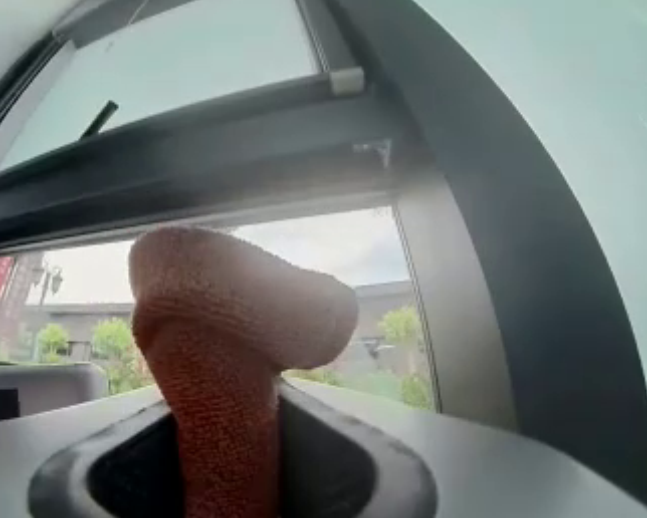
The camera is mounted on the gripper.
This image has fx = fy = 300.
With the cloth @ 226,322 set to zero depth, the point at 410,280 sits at 213 millimeters.
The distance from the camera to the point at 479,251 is 159 millimeters.
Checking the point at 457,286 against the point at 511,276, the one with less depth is the point at 511,276.
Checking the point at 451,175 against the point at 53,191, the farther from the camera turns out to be the point at 53,191.
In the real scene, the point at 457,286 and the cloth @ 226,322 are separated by 161 millimeters, point to point.
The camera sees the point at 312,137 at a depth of 273 millimeters.
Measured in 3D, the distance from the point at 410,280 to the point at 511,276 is 136 millimeters.
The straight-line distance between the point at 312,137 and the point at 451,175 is 143 millimeters.
